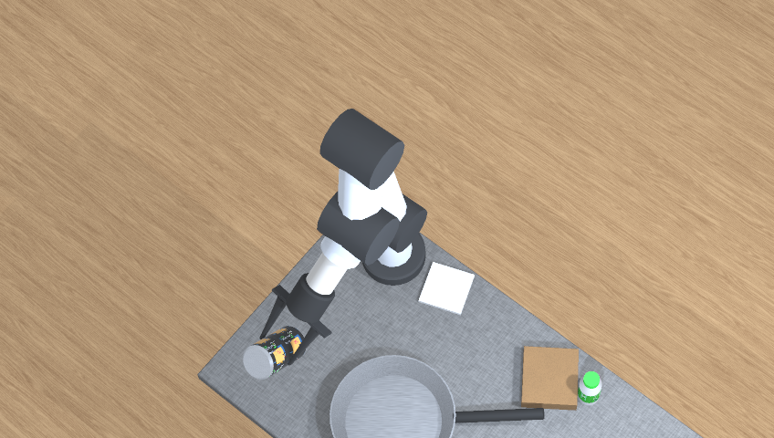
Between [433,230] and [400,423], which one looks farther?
[433,230]

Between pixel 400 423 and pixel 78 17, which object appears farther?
pixel 78 17

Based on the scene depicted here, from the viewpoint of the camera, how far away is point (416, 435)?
3.21 metres

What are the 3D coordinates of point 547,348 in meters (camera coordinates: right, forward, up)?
(0.310, 3.242, -0.250)

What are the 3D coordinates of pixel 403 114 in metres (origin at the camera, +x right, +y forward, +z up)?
(0.045, 4.472, 0.279)

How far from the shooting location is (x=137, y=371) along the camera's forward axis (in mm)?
4202

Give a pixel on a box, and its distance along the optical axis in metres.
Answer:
(549, 378), 3.216 metres

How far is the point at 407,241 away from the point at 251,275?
3.856 feet

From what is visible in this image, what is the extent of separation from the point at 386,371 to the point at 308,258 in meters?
0.29

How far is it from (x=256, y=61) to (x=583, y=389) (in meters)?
1.74

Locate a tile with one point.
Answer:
(446, 288)

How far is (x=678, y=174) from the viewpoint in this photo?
4364 mm

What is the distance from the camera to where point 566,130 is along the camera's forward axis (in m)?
4.43

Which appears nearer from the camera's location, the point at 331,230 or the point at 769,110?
the point at 331,230

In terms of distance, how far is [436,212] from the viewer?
171.22 inches

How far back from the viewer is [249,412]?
324.7 centimetres

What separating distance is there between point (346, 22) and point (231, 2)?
0.33 meters

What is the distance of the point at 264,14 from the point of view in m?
4.62

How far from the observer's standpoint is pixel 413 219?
3.15m
